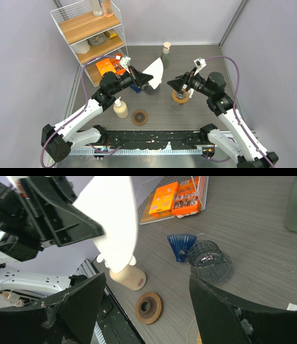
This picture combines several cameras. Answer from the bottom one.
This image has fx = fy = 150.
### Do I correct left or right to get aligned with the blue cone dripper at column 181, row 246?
right

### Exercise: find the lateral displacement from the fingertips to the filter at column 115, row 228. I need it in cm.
left 3.9

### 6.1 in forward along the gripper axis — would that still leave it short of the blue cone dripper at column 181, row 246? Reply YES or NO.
YES

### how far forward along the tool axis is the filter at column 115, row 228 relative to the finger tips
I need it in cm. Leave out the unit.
6.9

